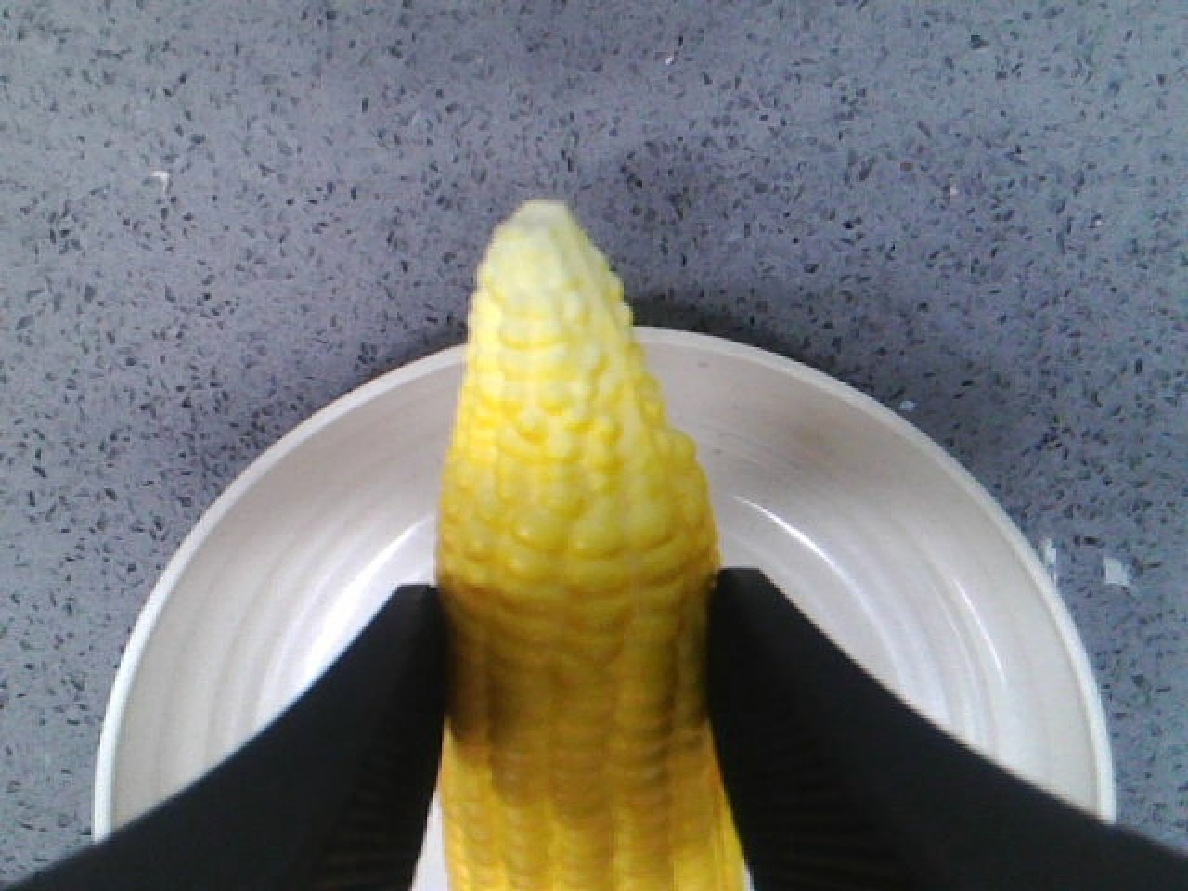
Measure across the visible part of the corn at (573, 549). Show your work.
Physical size ≈ 3.4 cm
Endpoints: (437, 561), (715, 538)
Size in pixels = √((715 − 437)² + (561 − 538)²) = 279 px
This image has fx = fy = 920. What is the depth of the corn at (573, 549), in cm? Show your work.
Distance = focal length × physical size ÷ size in pixels = 920 × 3.4 ÷ 279 = 11.2 cm
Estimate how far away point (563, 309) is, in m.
0.105
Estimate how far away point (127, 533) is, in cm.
20.4
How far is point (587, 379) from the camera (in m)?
0.105
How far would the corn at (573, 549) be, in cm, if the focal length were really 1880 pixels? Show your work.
Distance = focal length × physical size ÷ size in pixels = 1880 × 3.4 ÷ 279 = 22.9 cm
